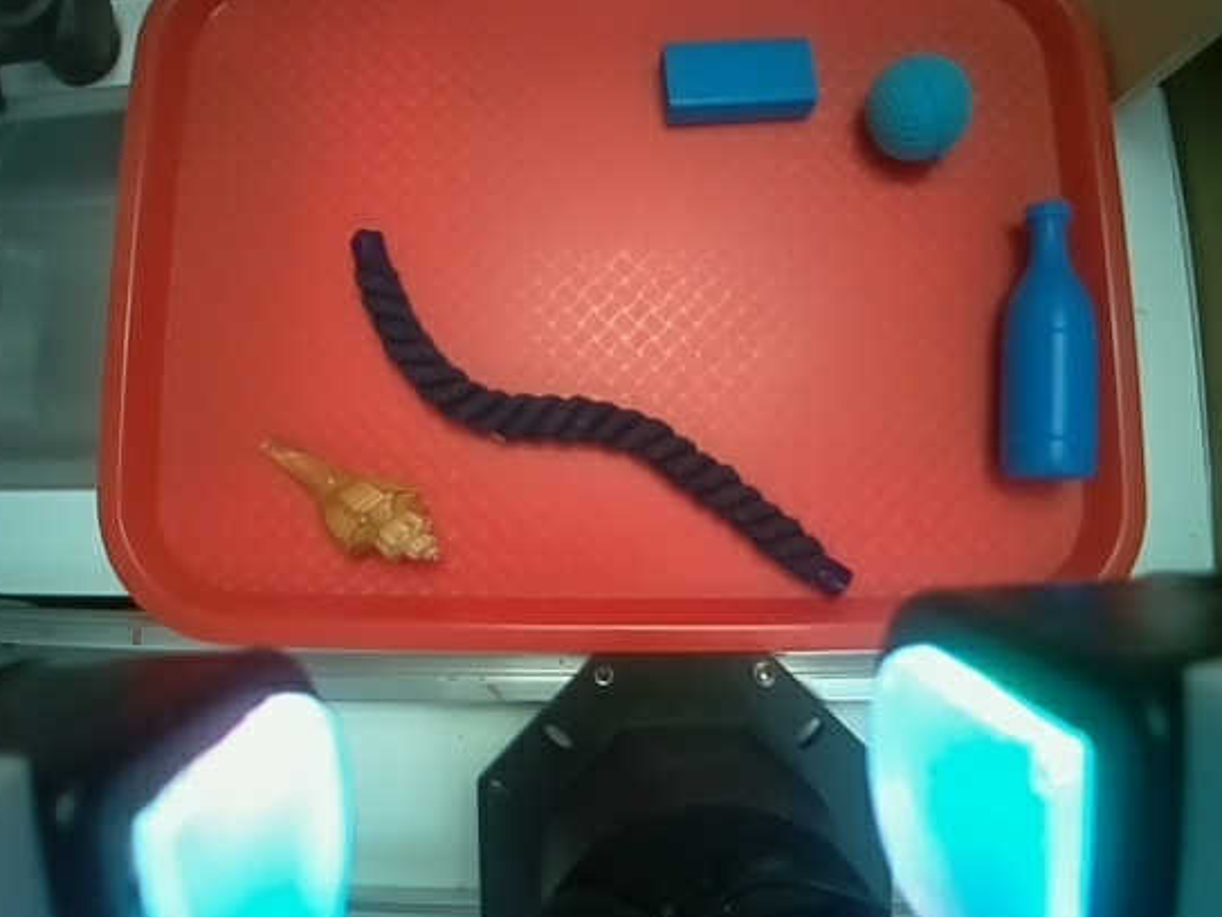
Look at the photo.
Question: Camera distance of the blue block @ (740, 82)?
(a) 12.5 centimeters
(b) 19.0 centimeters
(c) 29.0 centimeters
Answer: c

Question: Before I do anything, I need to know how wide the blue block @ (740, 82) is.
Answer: 3.2 centimeters

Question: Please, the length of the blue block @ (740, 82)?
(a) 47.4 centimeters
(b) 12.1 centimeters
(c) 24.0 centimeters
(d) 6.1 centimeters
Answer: d

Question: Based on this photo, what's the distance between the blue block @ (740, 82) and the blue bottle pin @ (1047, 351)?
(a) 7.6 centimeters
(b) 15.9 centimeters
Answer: b

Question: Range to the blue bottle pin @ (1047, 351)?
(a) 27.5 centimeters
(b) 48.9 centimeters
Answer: a

